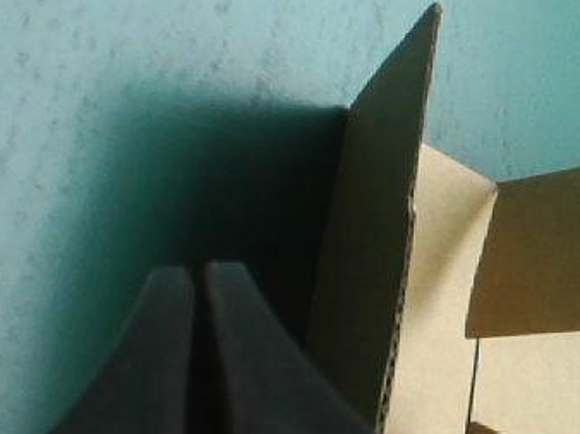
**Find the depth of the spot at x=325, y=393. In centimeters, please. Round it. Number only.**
9

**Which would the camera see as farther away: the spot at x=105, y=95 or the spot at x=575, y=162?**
spot at x=575, y=162

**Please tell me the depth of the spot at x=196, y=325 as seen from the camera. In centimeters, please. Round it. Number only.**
10

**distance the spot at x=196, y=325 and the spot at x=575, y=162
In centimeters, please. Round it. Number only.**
41

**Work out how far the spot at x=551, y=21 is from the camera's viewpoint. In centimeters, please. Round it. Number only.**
47

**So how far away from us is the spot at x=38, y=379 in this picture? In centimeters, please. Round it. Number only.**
24

